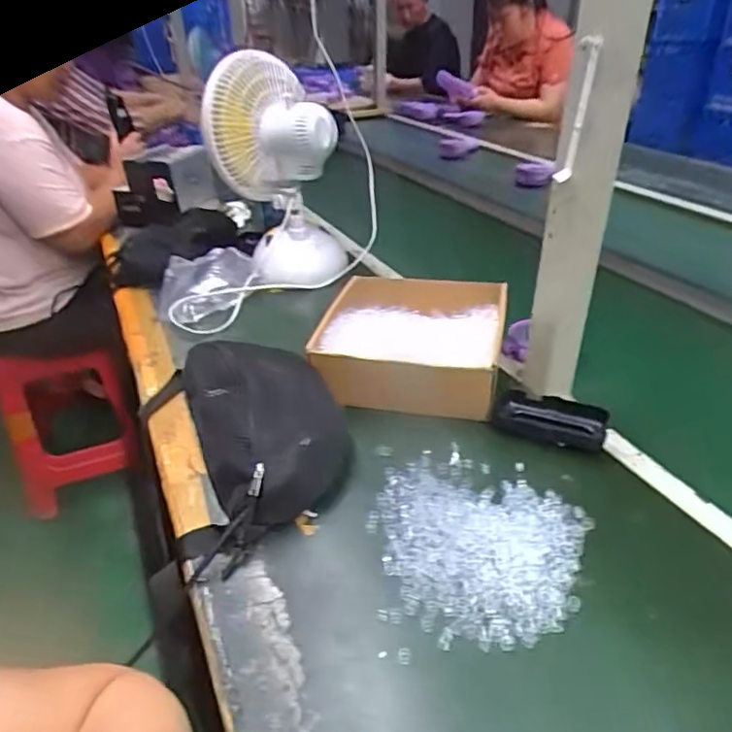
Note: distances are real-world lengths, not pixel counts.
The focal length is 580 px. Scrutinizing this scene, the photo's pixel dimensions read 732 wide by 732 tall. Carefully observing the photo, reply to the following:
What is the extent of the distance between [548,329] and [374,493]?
10.10 inches

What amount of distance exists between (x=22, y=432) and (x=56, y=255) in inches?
18.55

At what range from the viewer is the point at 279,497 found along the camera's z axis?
0.505 metres

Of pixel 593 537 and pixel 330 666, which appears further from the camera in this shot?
pixel 593 537

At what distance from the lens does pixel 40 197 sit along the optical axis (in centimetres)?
112.1

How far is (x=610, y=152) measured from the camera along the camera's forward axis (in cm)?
51.7

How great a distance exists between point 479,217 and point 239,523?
3.511ft

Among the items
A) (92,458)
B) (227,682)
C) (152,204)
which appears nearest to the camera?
(227,682)

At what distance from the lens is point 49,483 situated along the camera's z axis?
146.2 centimetres

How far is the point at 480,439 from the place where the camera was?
58.6 cm

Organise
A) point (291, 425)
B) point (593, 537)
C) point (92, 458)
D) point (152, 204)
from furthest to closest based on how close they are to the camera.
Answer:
point (92, 458) → point (152, 204) → point (291, 425) → point (593, 537)

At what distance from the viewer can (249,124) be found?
0.878 meters

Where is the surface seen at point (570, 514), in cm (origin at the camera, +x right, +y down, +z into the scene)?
(17.6, 12.7, 49.5)

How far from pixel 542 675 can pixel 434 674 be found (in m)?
0.072

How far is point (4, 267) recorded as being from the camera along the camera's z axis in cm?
118.6

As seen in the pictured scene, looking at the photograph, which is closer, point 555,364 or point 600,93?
point 600,93

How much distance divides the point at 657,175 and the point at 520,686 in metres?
1.655

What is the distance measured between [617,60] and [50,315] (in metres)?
1.130

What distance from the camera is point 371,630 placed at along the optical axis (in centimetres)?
42.5

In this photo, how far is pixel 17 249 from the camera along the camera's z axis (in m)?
1.190

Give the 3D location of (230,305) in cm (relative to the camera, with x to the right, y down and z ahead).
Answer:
(-20.7, -9.3, 87.8)

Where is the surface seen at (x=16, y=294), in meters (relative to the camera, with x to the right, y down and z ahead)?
(-0.726, -0.148, 1.194)
